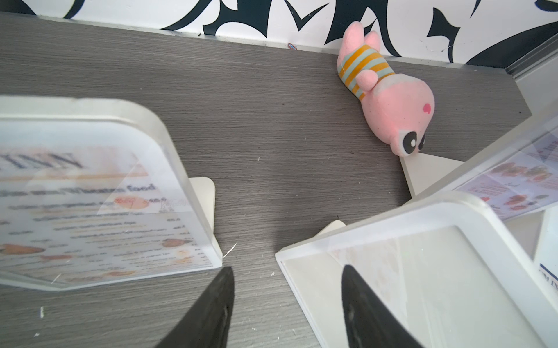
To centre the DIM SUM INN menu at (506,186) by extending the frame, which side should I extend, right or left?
Right
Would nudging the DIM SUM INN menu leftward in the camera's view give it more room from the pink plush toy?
No
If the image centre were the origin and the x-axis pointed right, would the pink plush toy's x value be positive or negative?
Positive
